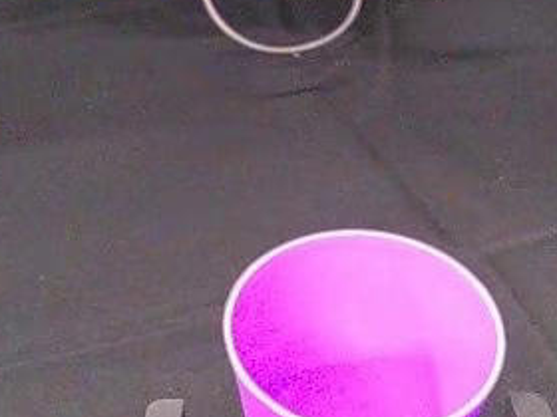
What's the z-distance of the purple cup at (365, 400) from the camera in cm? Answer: Around 23.5cm
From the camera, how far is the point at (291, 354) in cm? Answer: Around 22.0cm
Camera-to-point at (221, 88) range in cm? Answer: Around 42.1cm
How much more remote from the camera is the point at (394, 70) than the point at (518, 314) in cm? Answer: Around 14.5cm
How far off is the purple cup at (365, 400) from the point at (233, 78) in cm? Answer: Around 24.0cm
